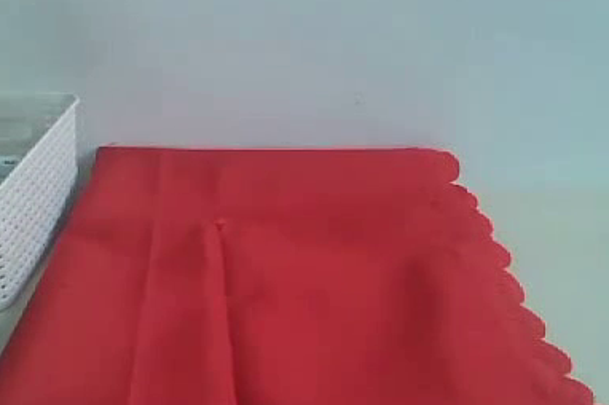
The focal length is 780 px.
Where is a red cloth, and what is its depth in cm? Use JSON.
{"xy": [329, 295], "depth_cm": 51.6}
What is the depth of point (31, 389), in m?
0.42
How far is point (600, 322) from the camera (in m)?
0.51
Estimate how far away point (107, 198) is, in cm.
62.5
